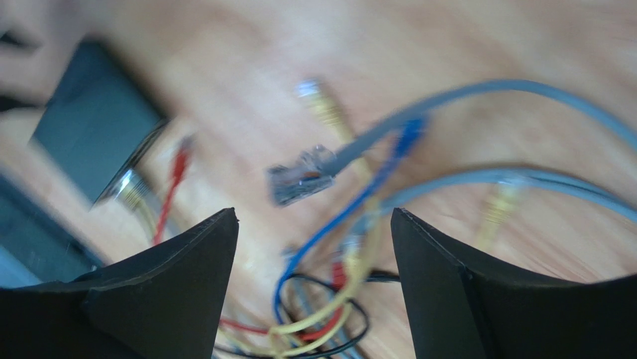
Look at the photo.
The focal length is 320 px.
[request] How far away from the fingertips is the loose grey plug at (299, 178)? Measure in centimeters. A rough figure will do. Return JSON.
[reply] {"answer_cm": 15}
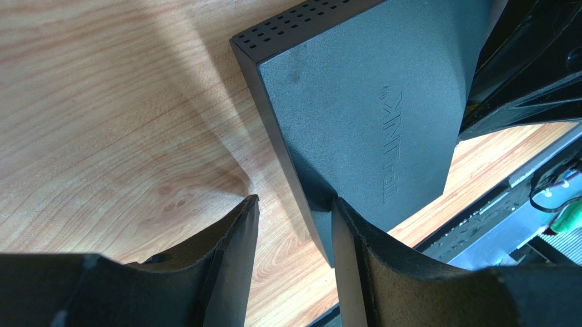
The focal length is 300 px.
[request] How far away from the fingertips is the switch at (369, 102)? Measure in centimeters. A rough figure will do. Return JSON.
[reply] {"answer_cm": 6}
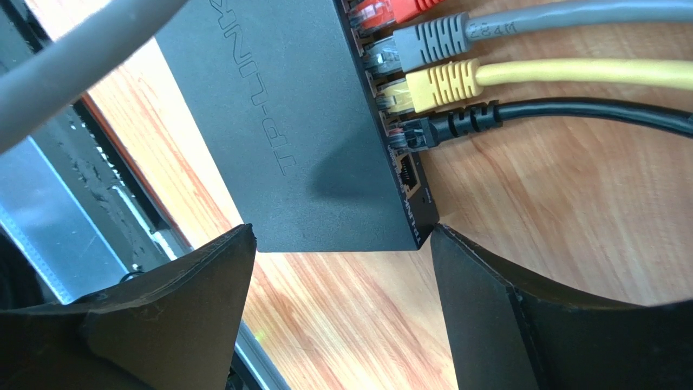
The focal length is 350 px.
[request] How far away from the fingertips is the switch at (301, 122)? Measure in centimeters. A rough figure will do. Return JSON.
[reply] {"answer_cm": 5}
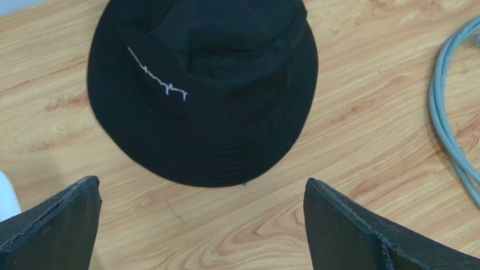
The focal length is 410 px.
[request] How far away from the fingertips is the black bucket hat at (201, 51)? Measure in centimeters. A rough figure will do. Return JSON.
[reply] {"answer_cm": 18}
